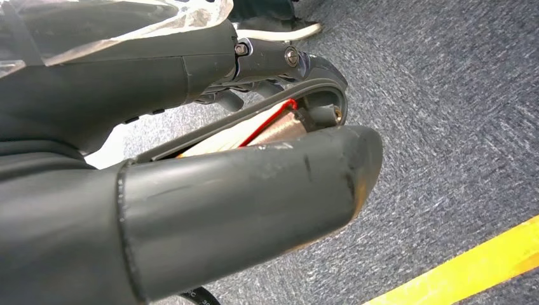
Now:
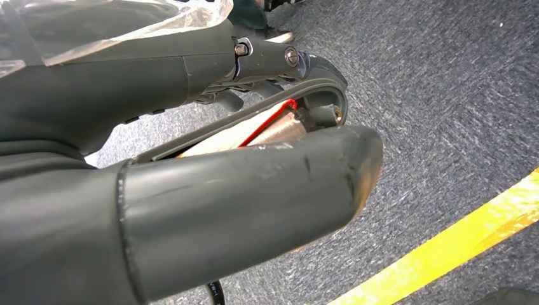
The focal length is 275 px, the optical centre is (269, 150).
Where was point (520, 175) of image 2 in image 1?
out of view
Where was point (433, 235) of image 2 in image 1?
[471, 247]
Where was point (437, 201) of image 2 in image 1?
[477, 209]
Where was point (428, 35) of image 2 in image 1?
[473, 25]
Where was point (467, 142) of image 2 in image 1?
[515, 146]
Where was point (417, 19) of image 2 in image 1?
[460, 7]
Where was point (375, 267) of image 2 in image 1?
[404, 276]
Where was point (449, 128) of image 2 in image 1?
[494, 129]
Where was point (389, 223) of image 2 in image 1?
[421, 231]
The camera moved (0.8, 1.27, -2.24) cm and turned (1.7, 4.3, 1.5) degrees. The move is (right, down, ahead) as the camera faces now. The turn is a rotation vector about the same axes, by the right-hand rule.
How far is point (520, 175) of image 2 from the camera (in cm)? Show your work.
In image 1: out of view, so can't triangulate
Depth by eye: about 46.0 cm
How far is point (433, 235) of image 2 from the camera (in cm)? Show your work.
In image 1: (471, 247)
Lens distortion: small
Without the rotation = (471, 247) rotated by (-1.7, -4.3, -1.5) degrees = (445, 246)
Shift in x = 445 - 433 = 12 px
Pixels from centre = 445 - 269 = 176 px
Depth = (focal length * move right - pixels from centre * move ahead) / shift = (275 * 0.8 - 176 * (-2.24)) / 12 = (220 - (-394.24)) / 12 = 614.24 / 12 = 51.2 cm
